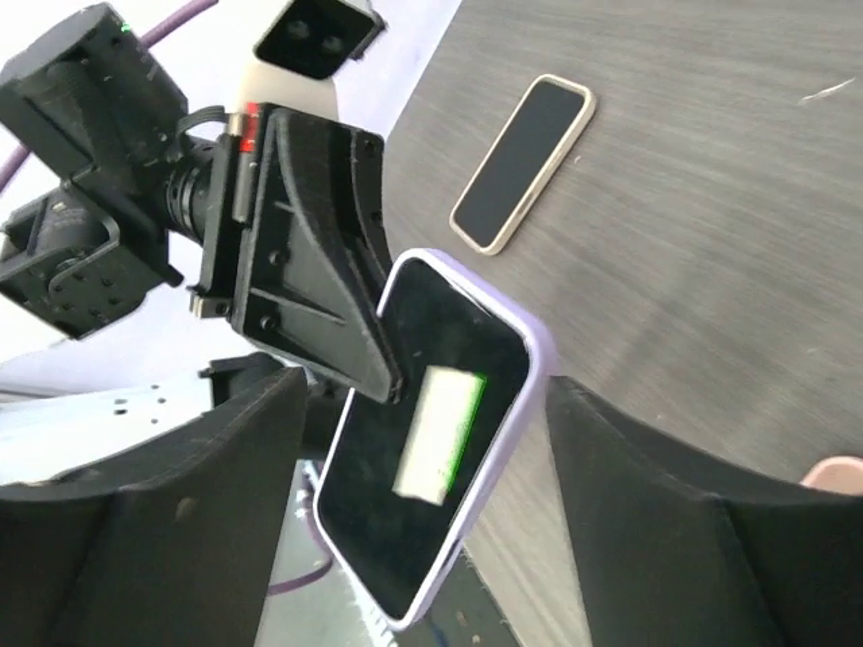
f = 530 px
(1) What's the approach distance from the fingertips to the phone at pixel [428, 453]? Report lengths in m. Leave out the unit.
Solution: 0.008
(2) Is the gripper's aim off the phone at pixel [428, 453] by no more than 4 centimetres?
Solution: Nope
